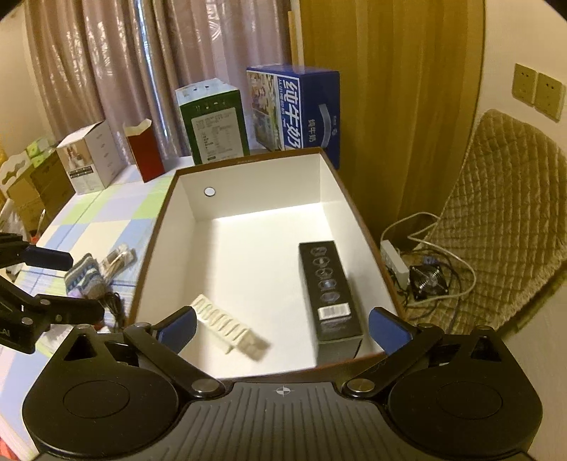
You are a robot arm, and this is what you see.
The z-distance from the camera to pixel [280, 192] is 47 cm.
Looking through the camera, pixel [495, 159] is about 45 cm away.
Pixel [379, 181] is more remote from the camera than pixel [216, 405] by 69 cm.
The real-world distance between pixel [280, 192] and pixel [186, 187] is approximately 17 cm.
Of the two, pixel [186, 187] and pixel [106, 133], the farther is pixel [106, 133].
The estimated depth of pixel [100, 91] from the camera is 115 cm.
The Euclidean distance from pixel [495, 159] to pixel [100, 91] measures 194 cm.
